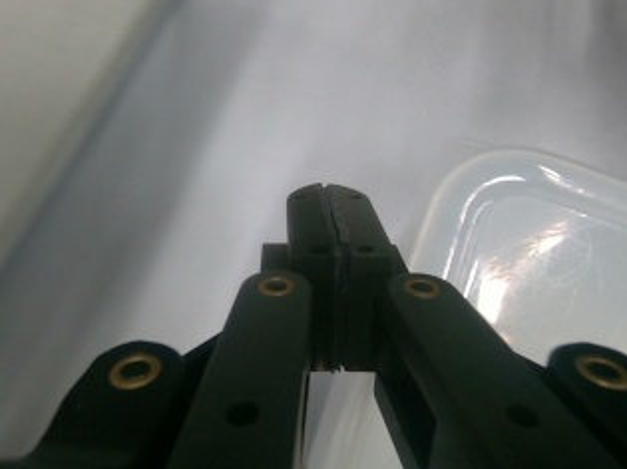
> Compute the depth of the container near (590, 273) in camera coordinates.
7.3 in
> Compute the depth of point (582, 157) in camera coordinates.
8.0 in
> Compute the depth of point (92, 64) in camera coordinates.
6.6 in
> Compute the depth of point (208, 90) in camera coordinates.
7.4 in
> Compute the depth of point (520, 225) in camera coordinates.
7.4 in
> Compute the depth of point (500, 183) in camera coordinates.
7.6 in
